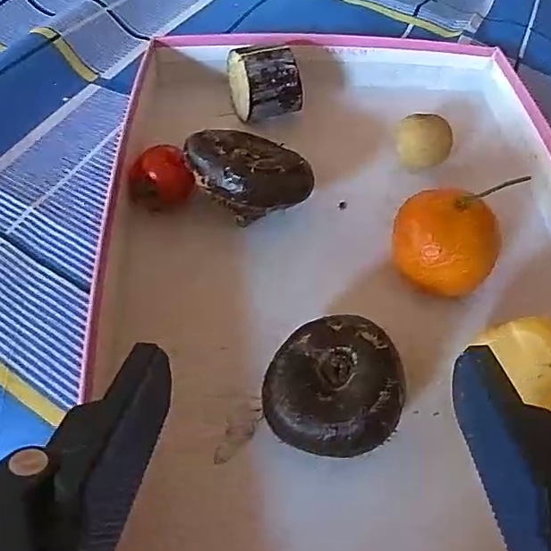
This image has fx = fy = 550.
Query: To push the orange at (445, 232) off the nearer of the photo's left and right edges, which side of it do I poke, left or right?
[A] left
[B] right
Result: A
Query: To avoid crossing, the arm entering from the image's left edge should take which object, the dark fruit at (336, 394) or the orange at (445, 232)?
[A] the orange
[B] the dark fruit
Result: B
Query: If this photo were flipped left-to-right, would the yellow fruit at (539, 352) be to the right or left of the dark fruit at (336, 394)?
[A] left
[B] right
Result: A
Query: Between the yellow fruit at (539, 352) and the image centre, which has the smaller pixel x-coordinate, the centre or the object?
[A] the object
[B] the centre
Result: B
